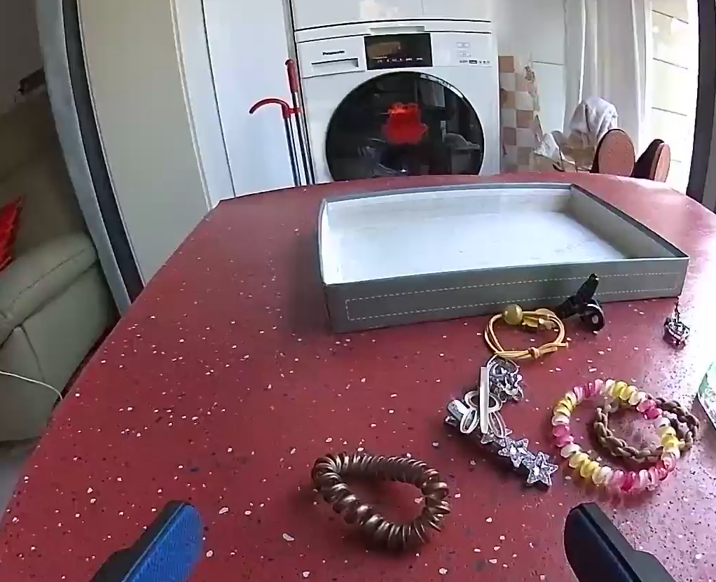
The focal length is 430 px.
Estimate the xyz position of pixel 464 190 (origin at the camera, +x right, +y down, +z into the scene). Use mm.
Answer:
(114, -113, 456)

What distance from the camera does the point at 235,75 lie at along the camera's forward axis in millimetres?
1192

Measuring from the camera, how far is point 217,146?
1208 millimetres

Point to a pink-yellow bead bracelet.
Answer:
(611, 437)

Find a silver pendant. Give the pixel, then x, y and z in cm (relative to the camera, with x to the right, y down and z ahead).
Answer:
(676, 328), at (22.3, 1.5, 24.4)

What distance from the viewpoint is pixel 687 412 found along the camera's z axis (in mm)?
174

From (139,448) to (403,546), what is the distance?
0.163 m

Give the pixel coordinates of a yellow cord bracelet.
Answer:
[525,328]

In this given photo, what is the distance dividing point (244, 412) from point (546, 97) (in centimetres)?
151.4

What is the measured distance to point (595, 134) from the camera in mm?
1006

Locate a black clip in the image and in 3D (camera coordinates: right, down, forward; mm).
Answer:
(583, 304), at (148, 4, 259)

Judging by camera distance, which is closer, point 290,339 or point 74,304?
point 290,339

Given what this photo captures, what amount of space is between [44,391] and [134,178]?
22.90 inches

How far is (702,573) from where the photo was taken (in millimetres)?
105

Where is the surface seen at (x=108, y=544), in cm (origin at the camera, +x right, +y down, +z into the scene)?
(-12.7, 11.7, 16.0)

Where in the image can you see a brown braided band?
(646, 430)

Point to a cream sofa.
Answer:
(12, 321)

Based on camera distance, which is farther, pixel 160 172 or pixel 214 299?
pixel 160 172

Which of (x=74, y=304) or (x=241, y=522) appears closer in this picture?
(x=241, y=522)

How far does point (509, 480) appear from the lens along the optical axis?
6.65 inches

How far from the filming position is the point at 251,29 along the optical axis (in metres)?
1.127

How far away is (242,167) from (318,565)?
134.3 centimetres

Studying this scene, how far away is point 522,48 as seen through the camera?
1274mm
